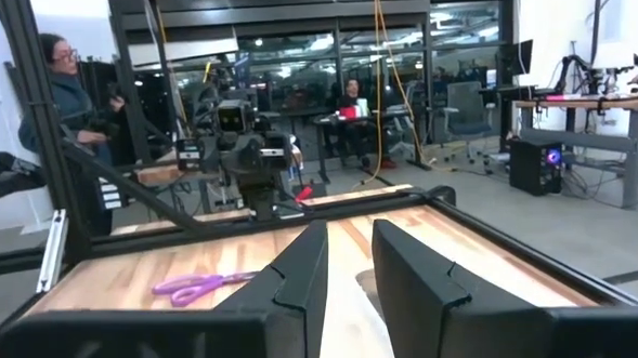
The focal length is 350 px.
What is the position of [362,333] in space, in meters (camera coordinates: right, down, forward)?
(0.048, 0.172, 0.388)

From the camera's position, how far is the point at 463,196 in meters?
3.49

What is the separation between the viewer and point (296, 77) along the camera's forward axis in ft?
14.44

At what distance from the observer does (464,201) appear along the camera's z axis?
335.7cm

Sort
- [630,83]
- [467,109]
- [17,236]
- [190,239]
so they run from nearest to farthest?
[190,239]
[630,83]
[17,236]
[467,109]

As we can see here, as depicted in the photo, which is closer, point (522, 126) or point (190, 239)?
point (190, 239)

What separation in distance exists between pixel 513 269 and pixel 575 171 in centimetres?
379.3

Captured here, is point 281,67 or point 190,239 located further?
point 281,67

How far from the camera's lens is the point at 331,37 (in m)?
4.40

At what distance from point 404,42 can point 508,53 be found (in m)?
1.23

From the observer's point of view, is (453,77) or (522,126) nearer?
(522,126)

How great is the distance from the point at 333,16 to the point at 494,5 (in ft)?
6.96

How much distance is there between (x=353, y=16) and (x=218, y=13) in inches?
64.18

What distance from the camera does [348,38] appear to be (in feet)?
14.48

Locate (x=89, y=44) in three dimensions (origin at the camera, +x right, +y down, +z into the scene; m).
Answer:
(-2.214, -1.296, 3.430)

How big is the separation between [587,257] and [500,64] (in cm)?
277.1

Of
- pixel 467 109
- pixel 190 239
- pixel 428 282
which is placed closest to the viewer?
pixel 428 282

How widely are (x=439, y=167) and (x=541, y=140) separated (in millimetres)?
1415

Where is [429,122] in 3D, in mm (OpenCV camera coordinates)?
(1481, -753, 4687)

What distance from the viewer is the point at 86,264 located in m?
0.70

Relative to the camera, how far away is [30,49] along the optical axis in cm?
62.8

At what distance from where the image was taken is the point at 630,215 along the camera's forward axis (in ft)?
8.84

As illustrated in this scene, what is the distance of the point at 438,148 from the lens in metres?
4.95
